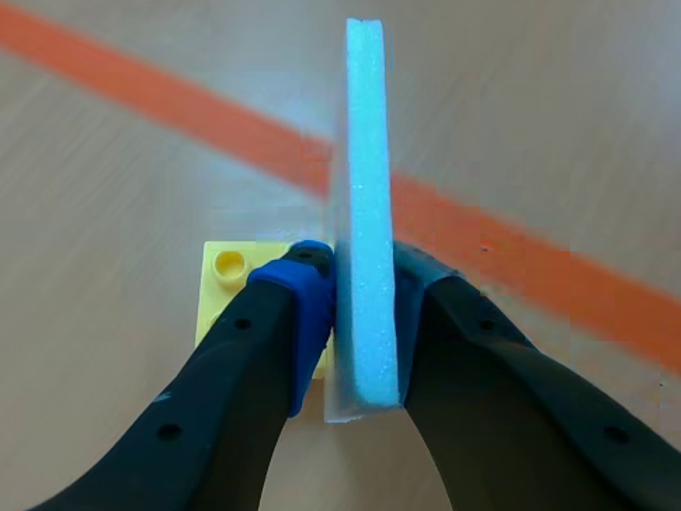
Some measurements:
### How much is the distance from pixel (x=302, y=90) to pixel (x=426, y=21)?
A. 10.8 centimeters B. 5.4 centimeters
B

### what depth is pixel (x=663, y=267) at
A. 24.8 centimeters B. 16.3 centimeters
B

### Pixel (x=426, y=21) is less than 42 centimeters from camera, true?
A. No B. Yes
B

